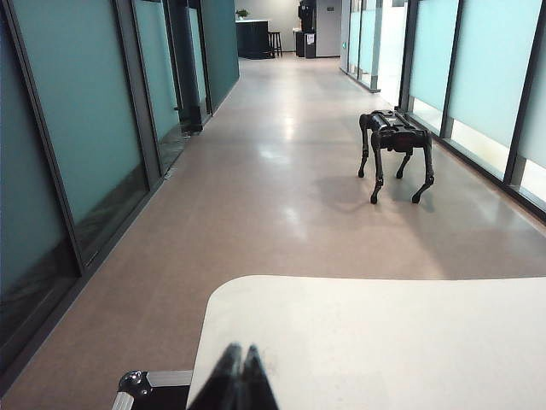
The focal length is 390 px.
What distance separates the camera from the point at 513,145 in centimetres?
218.6

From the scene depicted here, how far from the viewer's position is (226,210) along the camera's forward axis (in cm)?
215.6

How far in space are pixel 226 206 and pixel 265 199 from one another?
0.777 ft

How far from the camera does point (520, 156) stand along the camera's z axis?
2160 mm

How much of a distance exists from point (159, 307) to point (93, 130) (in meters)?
0.815

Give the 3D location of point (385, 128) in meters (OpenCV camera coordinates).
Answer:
(0.555, -0.410, 2.050)

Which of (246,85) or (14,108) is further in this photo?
(246,85)

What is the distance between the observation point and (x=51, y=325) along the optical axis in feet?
4.343

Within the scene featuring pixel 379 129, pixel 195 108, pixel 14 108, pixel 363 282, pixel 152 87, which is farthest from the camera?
pixel 195 108

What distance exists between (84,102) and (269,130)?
2.152 m

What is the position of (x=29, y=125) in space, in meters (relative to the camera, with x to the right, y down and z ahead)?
(-0.791, -0.253, 1.227)

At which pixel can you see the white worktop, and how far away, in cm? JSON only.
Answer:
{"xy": [385, 341], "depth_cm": 32.6}

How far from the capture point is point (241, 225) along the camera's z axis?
2.008 metres

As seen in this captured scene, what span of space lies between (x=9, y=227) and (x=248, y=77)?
5.397 meters

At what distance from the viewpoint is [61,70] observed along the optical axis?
142.5cm

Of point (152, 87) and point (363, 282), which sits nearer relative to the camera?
point (363, 282)

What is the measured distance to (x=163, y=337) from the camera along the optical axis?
50.93 inches

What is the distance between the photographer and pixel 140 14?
2.222 metres
